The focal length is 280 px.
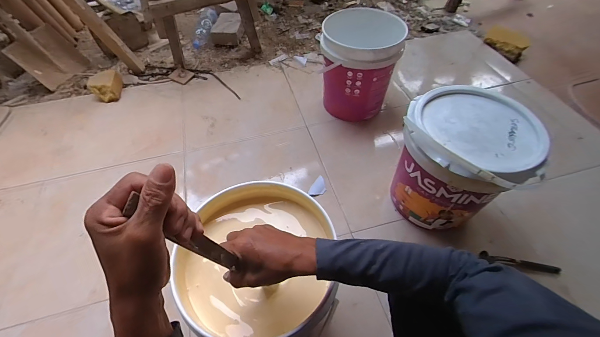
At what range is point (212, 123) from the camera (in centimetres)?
118.3

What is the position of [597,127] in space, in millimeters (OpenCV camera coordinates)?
(1226, -167, 1146)

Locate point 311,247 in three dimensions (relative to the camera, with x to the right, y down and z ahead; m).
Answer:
(0.017, 0.111, 0.393)

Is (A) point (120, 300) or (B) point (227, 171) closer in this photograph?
(A) point (120, 300)

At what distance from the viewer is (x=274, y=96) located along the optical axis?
4.205ft

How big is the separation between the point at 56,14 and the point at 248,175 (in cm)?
139.0

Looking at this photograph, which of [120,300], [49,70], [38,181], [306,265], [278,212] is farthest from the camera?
[49,70]

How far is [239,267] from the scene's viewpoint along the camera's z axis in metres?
0.386

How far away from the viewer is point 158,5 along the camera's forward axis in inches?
46.06

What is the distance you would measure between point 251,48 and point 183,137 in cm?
64.9

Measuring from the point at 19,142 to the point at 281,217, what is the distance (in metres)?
1.215

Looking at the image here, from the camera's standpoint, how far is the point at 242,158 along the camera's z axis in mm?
1055

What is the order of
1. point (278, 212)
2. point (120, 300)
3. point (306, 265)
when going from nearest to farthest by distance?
point (120, 300) < point (306, 265) < point (278, 212)

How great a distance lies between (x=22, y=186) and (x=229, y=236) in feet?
3.360

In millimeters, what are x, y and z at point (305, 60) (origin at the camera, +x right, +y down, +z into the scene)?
(28, -561, 1442)

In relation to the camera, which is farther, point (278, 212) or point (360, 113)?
point (360, 113)

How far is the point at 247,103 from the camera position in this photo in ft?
4.100

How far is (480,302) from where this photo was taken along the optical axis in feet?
1.016

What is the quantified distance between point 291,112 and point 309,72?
286mm

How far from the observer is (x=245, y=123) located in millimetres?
1190

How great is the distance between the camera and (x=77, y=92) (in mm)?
1323

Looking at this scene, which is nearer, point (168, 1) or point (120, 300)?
point (120, 300)

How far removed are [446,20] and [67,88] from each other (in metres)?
2.188
